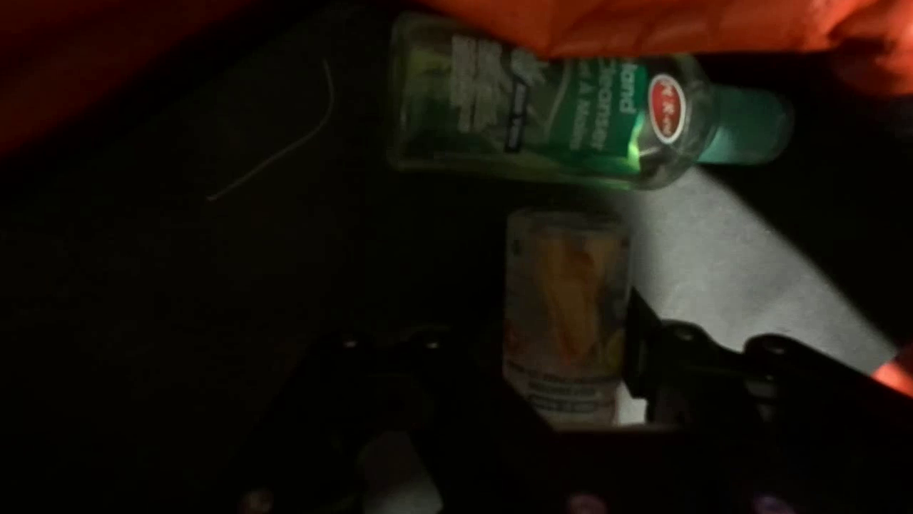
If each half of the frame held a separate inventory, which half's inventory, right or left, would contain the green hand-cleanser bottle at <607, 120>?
Right
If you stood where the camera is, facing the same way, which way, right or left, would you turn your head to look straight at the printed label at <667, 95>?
Right
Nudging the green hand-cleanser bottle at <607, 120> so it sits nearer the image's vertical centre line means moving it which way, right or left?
Left
